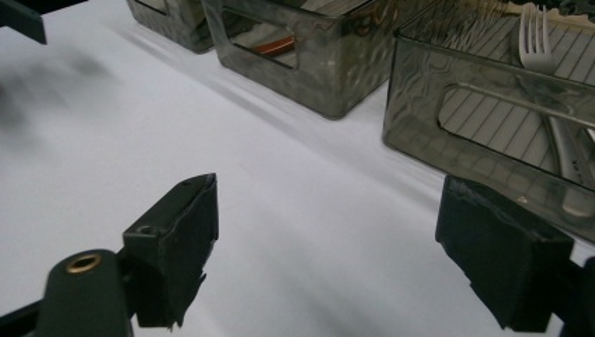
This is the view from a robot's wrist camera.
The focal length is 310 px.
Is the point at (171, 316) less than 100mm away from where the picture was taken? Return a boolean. true
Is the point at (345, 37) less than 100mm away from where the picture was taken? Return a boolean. false
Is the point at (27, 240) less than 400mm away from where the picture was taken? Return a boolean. true
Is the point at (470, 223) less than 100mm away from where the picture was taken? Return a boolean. true
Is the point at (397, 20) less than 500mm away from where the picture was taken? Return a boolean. true
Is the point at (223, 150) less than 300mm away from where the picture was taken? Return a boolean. true
